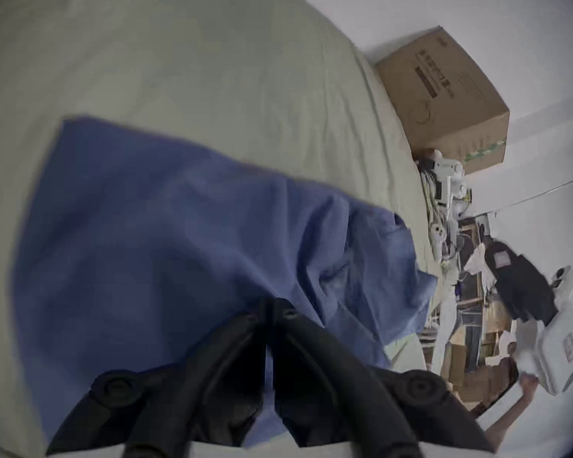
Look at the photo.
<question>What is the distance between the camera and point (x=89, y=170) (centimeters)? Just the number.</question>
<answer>7.8</answer>
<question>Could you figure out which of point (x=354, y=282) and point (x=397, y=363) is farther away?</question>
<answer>point (x=397, y=363)</answer>
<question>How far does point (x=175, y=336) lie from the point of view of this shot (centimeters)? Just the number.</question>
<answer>9.9</answer>
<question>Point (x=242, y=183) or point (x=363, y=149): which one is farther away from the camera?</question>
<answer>point (x=363, y=149)</answer>
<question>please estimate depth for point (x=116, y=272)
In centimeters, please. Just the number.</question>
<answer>8.4</answer>
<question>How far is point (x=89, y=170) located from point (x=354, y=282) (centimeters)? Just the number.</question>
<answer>23.0</answer>
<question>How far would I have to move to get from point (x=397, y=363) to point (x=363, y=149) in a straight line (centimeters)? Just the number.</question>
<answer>37.6</answer>
